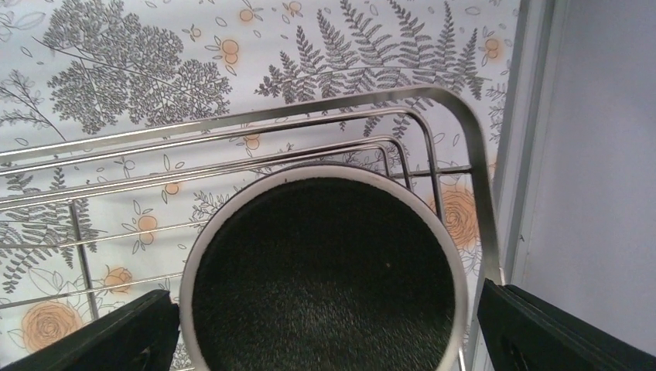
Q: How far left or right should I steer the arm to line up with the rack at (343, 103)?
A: Right by 0.3 centimetres.
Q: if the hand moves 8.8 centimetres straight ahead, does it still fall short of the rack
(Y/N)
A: Y.
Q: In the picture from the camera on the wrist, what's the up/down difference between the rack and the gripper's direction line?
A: Up by 2.6 centimetres.
